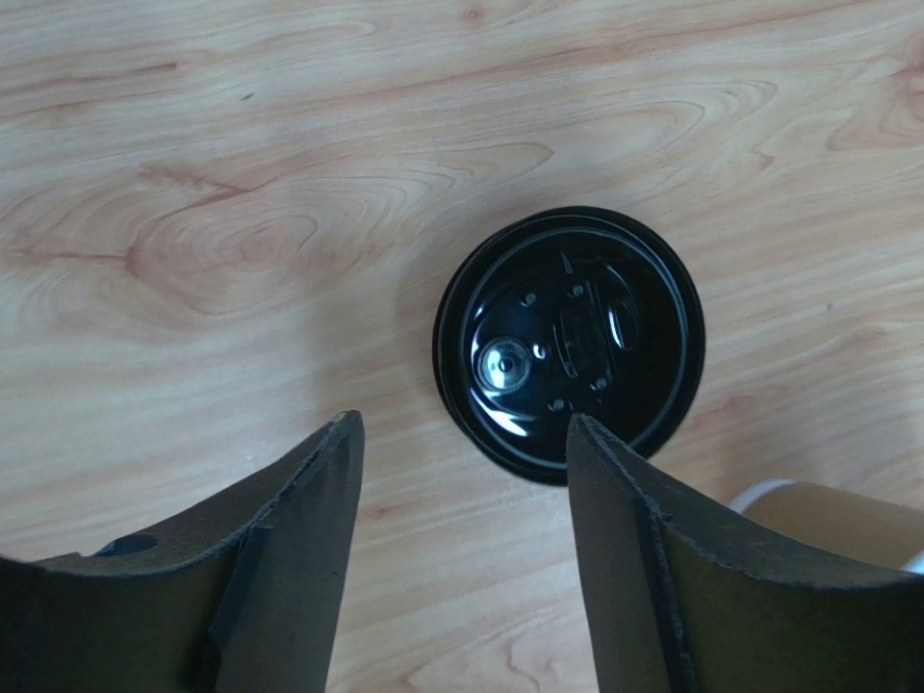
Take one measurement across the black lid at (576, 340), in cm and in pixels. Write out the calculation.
True span ~ 9.2 cm
Edges: (438, 386), (698, 300)
Span in pixels = sqrt((698 - 438)**2 + (386 - 300)**2) = 274 px
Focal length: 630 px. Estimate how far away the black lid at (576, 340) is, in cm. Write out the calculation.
Depth = focal length * true span / span in pixels = 630 * 9.2 / 274 = 21.2 cm
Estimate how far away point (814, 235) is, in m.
0.249
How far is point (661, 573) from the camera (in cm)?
7.6
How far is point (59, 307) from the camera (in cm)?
20.4
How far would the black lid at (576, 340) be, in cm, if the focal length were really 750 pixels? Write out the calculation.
Depth = focal length * true span / span in pixels = 750 * 9.2 / 274 = 25.2 cm
